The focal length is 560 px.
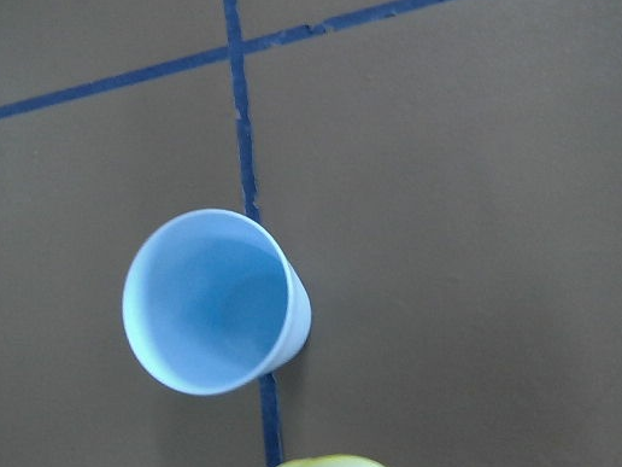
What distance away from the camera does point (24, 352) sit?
0.34 m

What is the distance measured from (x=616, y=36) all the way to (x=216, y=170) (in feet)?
0.76

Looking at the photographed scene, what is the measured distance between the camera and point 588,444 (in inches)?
10.40

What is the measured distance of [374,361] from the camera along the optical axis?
0.29 m

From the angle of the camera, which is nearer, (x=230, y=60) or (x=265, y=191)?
(x=265, y=191)

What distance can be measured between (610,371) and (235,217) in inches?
7.48

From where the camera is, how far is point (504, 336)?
28.2 centimetres

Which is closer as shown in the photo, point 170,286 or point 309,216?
point 170,286

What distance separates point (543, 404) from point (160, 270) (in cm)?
19.3

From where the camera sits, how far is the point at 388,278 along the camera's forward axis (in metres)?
0.30

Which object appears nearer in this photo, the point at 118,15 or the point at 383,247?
the point at 383,247

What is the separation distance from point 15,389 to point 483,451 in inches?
10.83

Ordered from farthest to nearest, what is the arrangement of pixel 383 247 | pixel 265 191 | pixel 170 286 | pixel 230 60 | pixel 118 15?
1. pixel 118 15
2. pixel 230 60
3. pixel 265 191
4. pixel 383 247
5. pixel 170 286

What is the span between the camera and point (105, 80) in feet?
1.23

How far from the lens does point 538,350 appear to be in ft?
0.91

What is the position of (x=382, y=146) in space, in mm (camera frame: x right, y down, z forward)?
(41, -49, 319)

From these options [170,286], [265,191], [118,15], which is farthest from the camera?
[118,15]

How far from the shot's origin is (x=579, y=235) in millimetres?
285

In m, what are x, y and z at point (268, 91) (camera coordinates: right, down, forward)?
(-0.026, -0.088, 0.344)

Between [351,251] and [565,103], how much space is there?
13.7 cm

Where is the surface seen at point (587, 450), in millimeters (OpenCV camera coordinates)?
(128, 101, 264)

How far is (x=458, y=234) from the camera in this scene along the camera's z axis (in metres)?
0.30

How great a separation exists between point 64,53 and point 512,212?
1.038ft
